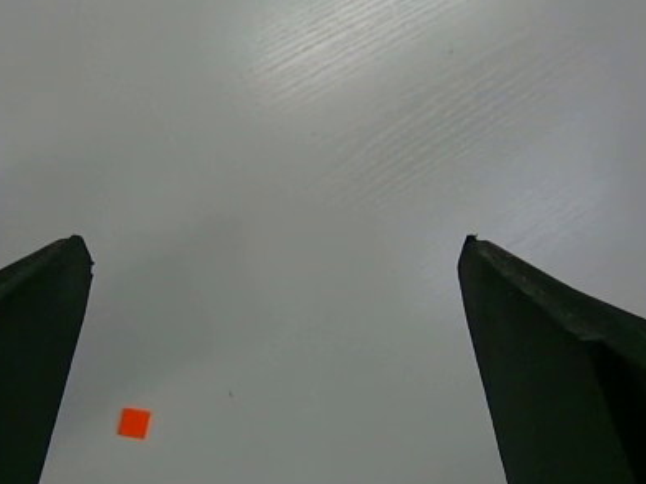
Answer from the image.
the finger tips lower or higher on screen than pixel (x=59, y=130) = lower
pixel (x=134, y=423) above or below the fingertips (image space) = below
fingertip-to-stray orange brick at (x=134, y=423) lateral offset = left by 4 in
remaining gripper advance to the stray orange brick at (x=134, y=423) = 2 in
